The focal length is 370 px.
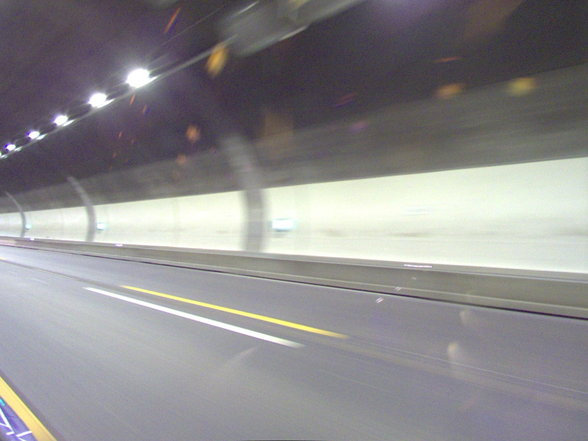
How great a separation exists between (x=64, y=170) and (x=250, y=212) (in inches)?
820

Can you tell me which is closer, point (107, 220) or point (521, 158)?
point (521, 158)

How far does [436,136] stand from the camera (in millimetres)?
11740

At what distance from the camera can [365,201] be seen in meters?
14.0

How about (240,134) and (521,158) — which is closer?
(521,158)

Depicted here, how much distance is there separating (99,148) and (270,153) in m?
14.3

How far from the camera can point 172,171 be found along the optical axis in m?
21.6

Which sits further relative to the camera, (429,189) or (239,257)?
(429,189)

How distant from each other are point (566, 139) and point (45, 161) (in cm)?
3478

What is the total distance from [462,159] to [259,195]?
30.2 feet

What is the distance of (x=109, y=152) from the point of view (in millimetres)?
23937

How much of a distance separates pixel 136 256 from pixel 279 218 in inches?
268

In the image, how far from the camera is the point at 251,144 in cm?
1652

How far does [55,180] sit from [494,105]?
116 ft

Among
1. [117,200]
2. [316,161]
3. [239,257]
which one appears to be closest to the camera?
[239,257]

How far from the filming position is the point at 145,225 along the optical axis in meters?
24.7

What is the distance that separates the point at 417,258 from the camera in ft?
23.4

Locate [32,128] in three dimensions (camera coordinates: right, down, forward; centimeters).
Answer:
(-1806, -615, 2484)

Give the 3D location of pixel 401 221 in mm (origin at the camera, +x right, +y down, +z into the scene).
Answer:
(3764, 49, 13008)

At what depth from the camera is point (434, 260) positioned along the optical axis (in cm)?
696

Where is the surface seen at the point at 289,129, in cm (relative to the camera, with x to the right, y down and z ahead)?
(-21, -359, 1483)

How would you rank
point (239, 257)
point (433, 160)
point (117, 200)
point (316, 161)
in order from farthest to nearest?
point (117, 200)
point (316, 161)
point (433, 160)
point (239, 257)

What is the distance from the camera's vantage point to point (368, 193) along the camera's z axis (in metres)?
13.9
